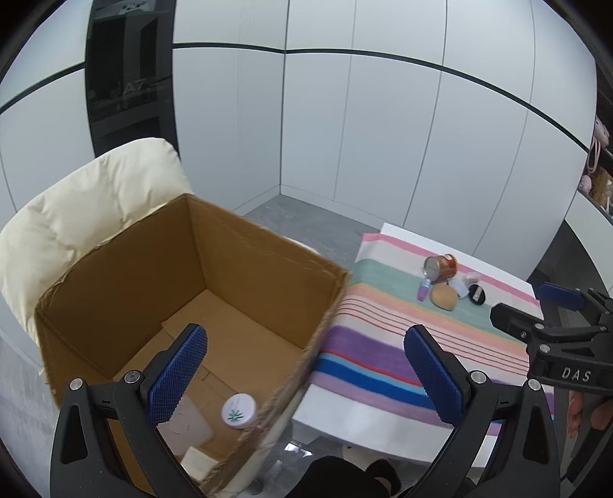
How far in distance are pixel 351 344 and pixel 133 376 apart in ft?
1.09

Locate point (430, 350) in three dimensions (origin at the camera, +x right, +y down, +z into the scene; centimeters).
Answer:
(5.1, 3.7, 8.1)

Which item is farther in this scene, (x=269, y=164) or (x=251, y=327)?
(x=269, y=164)

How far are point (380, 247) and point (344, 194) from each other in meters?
0.94

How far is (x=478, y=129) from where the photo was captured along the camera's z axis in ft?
2.47

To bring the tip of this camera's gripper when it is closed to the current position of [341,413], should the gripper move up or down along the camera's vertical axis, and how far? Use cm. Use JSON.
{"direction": "down", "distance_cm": 17.5}

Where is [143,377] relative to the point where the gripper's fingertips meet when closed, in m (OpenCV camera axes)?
(-0.057, 0.008, -0.070)

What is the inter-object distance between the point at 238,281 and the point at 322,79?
1235 mm

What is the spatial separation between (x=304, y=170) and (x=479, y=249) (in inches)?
47.00

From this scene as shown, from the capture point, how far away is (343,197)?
141.2cm

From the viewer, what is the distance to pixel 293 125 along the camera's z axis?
4.242 ft

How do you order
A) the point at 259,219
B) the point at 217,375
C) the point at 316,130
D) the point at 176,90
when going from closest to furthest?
the point at 217,375
the point at 176,90
the point at 316,130
the point at 259,219

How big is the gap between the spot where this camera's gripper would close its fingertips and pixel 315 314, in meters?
0.18

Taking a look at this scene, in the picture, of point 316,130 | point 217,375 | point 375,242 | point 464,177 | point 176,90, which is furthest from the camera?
point 316,130

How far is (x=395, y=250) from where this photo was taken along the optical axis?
53.4 cm

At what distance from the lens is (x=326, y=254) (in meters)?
1.20

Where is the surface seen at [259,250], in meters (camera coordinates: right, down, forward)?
(-0.058, -0.011, 0.296)

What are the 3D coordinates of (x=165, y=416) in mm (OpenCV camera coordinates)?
(-51, 58, 60)

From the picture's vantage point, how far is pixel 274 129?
4.256 feet

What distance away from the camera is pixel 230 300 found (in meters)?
0.43

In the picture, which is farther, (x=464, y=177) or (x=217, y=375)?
(x=464, y=177)

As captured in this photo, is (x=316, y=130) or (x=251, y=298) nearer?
(x=251, y=298)

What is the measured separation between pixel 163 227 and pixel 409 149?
1.16 meters

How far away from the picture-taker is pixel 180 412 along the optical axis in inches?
9.72

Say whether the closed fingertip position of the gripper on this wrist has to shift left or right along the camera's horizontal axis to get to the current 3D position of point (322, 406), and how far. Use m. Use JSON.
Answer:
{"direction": "right", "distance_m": 0.024}

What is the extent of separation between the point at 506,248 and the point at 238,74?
168.8 cm

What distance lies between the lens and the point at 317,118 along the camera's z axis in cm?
118.9
